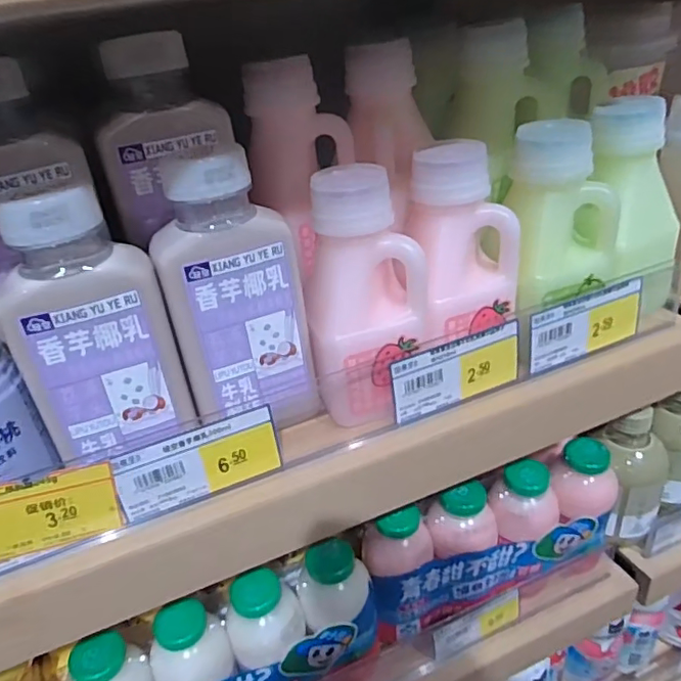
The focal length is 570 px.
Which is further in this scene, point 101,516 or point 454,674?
point 454,674

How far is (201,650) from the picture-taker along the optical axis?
36.4 centimetres

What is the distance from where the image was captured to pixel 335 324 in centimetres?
28.9

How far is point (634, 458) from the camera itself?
1.624 ft

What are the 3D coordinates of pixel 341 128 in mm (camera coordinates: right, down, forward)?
(0, -120, 329)

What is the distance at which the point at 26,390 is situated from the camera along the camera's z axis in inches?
9.78

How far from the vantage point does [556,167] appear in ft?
1.03

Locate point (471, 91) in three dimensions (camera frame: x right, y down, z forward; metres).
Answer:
(0.080, -0.153, 0.361)

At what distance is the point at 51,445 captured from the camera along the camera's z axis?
0.26 meters

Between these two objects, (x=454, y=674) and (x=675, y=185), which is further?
(x=454, y=674)

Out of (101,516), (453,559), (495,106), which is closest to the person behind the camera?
(101,516)

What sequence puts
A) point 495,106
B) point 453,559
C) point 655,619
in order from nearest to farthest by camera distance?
1. point 495,106
2. point 453,559
3. point 655,619

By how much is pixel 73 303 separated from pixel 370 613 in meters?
0.30

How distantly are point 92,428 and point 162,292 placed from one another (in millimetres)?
72

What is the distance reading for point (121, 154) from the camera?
274 mm

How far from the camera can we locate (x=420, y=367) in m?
0.30

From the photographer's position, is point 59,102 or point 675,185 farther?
point 675,185

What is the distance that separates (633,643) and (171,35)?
76.5cm

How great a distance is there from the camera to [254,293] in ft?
0.91

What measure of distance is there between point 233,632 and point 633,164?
0.38 m

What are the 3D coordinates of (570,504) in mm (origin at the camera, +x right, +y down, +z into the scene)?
(179, 129, 454)

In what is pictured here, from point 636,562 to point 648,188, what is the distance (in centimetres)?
34.5

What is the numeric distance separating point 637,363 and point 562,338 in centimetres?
6.1
